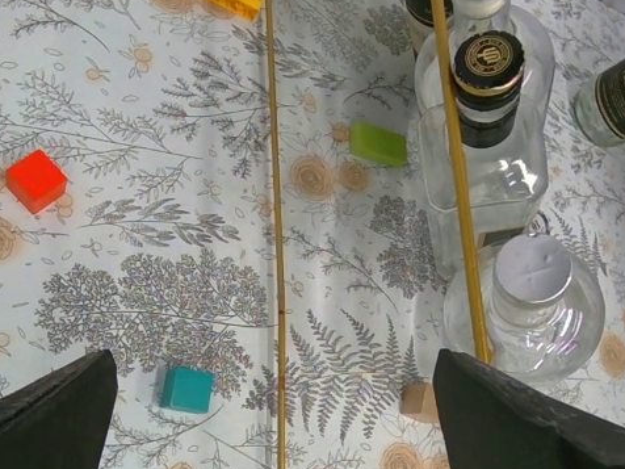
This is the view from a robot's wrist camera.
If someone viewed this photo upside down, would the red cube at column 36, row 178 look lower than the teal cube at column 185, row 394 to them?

Yes

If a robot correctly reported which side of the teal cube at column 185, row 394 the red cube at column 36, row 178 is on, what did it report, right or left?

Left

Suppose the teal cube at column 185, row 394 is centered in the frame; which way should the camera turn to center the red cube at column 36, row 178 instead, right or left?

Left

